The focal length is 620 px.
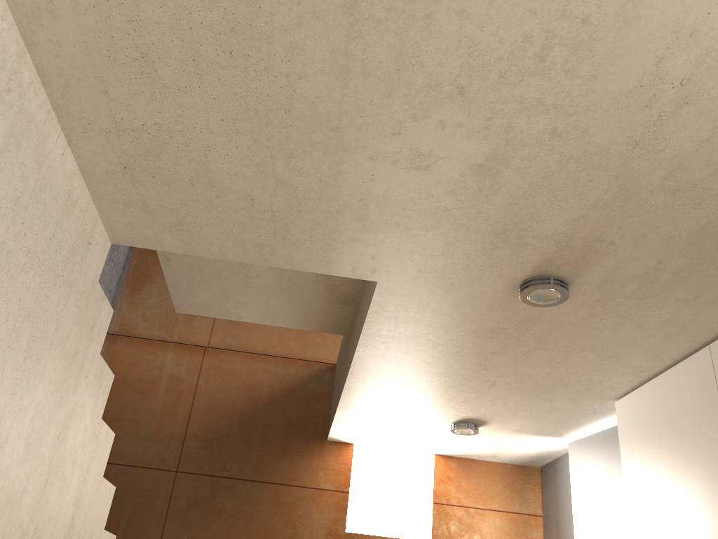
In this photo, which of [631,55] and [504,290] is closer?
[631,55]

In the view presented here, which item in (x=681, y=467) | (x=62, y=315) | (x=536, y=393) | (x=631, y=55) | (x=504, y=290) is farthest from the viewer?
(x=536, y=393)

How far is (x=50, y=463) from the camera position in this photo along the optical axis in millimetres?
2024

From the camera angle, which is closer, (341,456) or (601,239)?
(601,239)

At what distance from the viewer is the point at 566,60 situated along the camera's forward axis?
1.38 m

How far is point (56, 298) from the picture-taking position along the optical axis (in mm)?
1888

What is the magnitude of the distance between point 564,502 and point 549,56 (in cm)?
355

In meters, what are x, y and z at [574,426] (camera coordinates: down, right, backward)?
(0.93, 1.28, -3.68)

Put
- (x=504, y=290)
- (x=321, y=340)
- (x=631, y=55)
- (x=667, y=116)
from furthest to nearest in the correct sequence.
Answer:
(x=321, y=340), (x=504, y=290), (x=667, y=116), (x=631, y=55)

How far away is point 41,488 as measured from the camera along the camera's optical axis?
6.49 feet

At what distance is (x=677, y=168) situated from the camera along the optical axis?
1657mm

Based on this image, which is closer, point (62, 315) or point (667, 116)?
point (667, 116)

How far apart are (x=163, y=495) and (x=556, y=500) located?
2.69 meters

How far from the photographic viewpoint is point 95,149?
71.8 inches

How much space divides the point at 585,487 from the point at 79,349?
2.91 metres

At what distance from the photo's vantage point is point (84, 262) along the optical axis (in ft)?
6.79

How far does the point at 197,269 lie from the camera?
10.0 feet

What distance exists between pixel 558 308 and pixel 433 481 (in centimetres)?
250

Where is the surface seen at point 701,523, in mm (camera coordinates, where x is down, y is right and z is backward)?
(987, 1330, -2415)

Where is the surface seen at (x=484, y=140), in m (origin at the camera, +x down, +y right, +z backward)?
(-0.34, 0.33, -1.63)

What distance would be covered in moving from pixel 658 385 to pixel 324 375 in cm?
254

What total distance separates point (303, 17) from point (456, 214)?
812 millimetres

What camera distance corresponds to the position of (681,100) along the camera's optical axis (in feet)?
4.76
